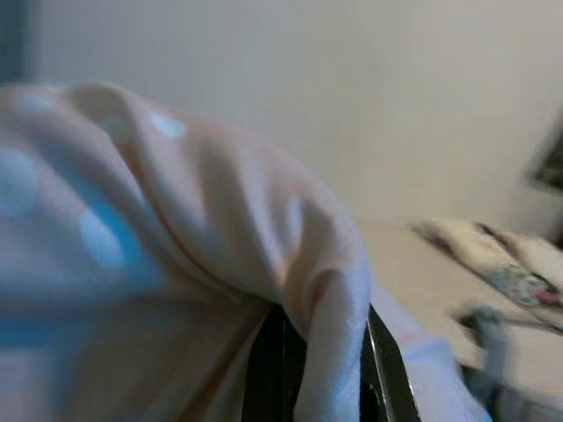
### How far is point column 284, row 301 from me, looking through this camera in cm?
Around 7 centimetres.

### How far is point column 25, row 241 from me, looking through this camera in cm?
Around 7 centimetres.

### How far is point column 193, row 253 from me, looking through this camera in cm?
Around 8 centimetres.

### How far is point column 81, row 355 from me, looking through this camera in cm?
Around 9 centimetres.

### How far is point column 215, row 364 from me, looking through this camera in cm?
Around 9 centimetres.

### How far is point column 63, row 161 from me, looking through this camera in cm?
Around 8 centimetres.

